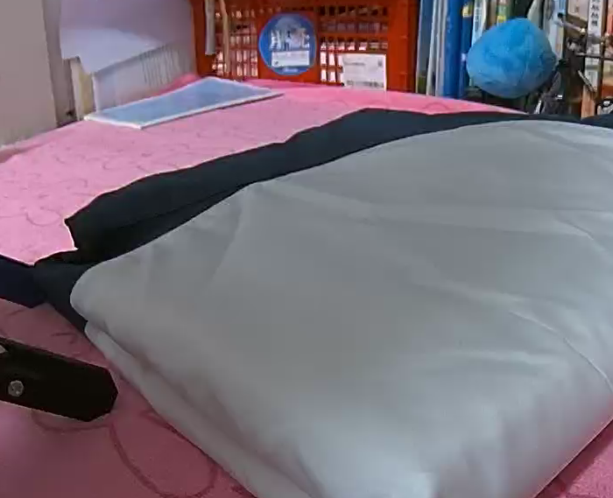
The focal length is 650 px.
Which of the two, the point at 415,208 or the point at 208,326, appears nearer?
the point at 208,326

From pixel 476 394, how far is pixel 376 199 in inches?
4.74

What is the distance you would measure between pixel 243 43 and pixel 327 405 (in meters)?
0.72

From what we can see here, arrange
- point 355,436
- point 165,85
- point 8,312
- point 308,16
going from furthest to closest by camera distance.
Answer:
point 165,85 > point 308,16 > point 8,312 > point 355,436

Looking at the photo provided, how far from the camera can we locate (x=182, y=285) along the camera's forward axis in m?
0.22

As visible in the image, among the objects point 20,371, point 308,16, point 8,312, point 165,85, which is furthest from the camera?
point 165,85

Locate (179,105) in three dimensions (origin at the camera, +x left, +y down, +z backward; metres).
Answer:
(0.145, -0.167, -0.731)

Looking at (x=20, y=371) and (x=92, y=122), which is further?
(x=92, y=122)

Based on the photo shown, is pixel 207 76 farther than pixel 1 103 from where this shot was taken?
Yes

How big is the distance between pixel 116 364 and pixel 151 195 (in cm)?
10.1

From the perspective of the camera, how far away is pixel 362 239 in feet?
0.75

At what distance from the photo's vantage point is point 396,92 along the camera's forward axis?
2.129ft

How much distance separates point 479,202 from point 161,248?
121 mm

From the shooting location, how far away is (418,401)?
14.4cm

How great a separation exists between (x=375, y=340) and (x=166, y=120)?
0.54 m

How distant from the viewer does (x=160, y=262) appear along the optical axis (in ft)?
0.78

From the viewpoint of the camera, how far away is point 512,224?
0.732 ft

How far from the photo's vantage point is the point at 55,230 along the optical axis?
395 millimetres

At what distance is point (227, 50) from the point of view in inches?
32.48

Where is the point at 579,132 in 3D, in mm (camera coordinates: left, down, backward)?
(-121, -58, -282)

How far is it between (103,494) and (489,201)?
16.6 centimetres

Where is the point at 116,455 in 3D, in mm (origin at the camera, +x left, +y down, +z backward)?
(60, 60, -188)

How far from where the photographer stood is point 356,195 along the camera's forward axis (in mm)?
260
